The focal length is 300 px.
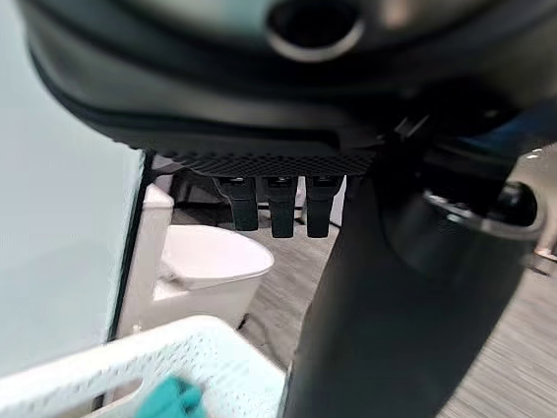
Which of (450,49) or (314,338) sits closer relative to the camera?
(450,49)

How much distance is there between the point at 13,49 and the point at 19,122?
4.2cm

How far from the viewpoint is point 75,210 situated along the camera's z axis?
0.777 feet

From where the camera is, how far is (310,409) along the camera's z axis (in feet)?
0.274

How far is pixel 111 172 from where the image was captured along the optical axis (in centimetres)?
24.0

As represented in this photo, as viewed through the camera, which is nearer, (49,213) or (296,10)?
(296,10)

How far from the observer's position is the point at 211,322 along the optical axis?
31.9 cm

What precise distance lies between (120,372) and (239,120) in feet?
0.921

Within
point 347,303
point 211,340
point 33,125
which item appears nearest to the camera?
point 347,303

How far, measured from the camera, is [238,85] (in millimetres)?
58

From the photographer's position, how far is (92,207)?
0.242 meters

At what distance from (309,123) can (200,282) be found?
2.470 ft

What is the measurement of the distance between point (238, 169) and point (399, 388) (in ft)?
0.234

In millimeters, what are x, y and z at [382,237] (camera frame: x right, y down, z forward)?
(22, 6, 63)

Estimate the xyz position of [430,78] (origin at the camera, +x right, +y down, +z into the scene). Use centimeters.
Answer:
(2.5, -2.1, 5.0)

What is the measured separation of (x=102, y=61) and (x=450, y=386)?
3.80 inches

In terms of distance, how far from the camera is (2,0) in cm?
17.6

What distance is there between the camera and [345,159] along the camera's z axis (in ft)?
0.253

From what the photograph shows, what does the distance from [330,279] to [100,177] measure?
22.4cm

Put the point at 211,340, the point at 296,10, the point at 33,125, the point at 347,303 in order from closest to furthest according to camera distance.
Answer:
the point at 296,10
the point at 347,303
the point at 33,125
the point at 211,340

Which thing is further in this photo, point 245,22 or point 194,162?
point 194,162

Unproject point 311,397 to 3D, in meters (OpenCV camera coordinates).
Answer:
(0.009, 0.054, 0.082)

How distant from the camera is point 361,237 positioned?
6.6cm
